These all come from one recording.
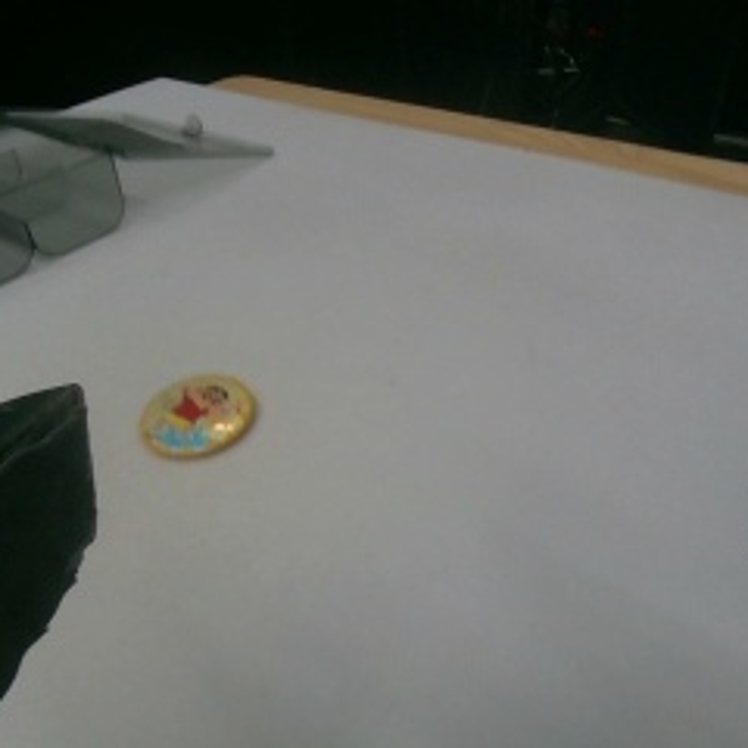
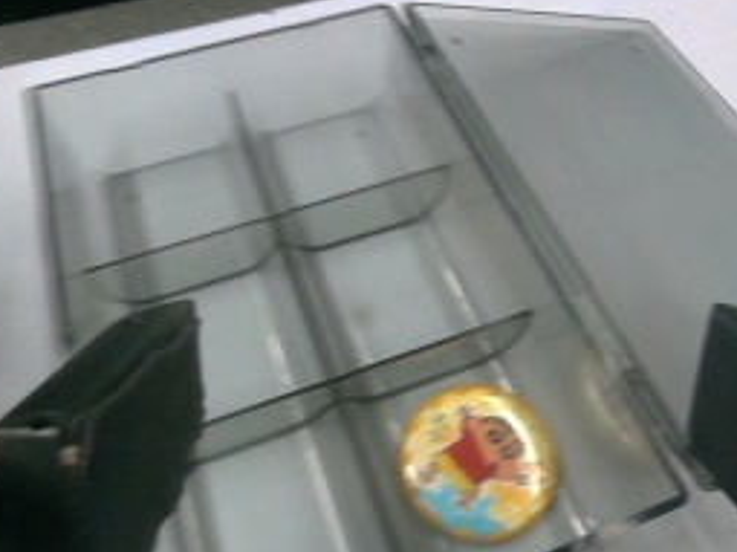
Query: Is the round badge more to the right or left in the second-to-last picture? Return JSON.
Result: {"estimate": "left"}
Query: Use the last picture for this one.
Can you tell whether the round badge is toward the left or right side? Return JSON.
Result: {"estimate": "right"}
